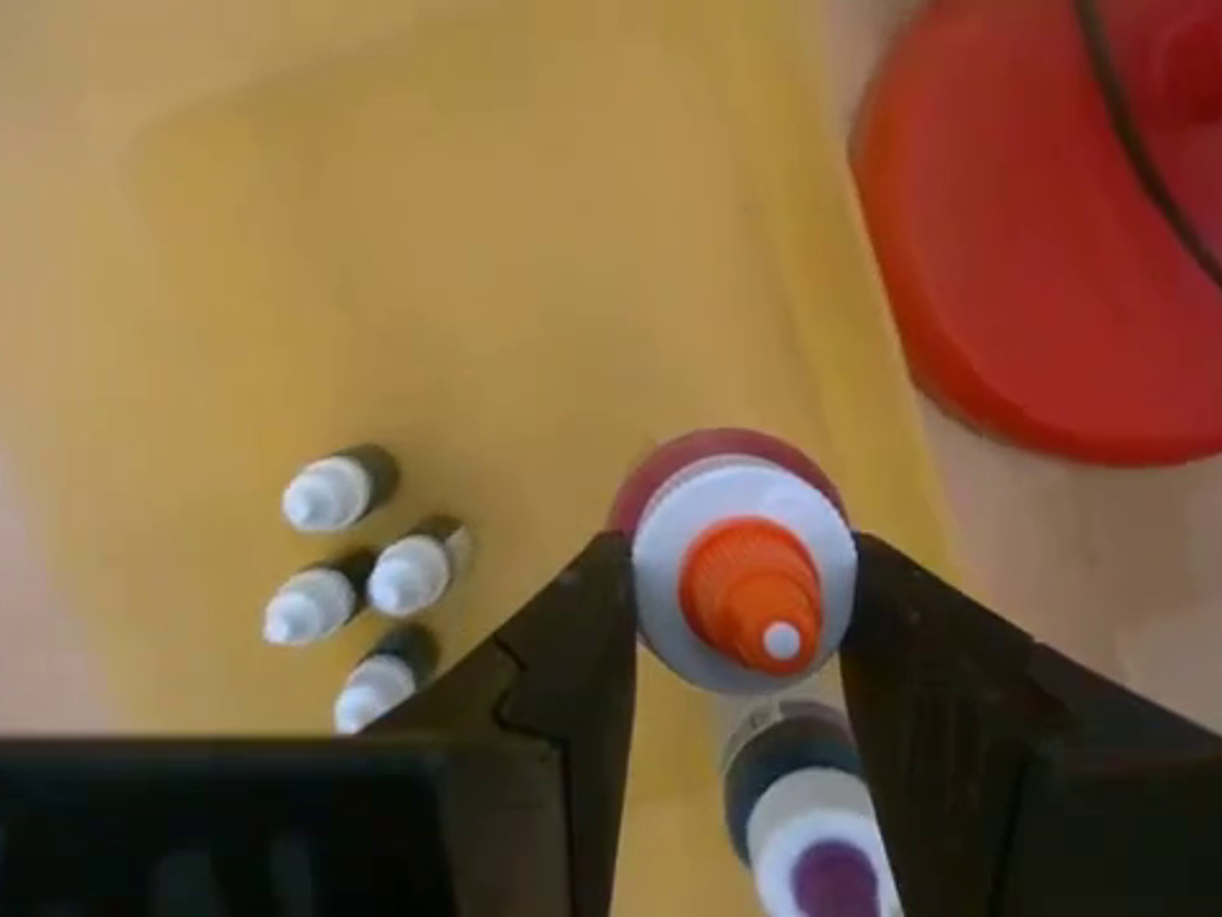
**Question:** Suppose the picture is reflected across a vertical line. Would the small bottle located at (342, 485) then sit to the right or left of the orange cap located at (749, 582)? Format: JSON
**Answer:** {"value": "right"}

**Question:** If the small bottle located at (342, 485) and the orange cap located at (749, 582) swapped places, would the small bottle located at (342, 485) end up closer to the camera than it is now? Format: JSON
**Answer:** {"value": "yes"}

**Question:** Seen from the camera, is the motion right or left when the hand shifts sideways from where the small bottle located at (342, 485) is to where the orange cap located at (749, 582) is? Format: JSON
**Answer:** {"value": "right"}

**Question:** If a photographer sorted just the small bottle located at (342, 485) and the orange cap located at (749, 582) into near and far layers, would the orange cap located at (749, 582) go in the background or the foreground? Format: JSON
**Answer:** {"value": "the foreground"}

